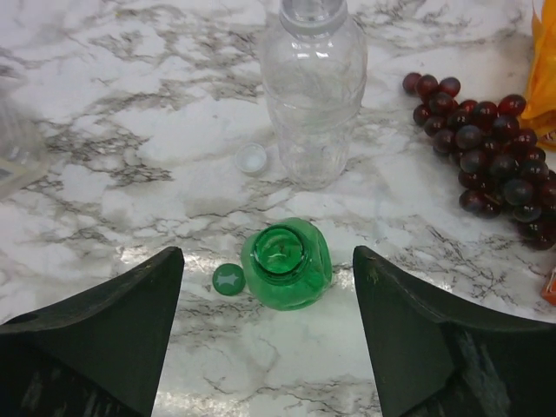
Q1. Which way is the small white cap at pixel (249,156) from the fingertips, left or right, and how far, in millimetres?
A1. 24 left

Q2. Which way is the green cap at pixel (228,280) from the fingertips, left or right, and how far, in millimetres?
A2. 40 left

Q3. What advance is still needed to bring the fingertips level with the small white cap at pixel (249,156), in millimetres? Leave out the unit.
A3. 184

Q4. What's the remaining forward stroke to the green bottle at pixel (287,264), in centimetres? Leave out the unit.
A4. 0.8

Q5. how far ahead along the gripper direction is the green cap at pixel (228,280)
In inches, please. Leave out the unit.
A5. 2.8

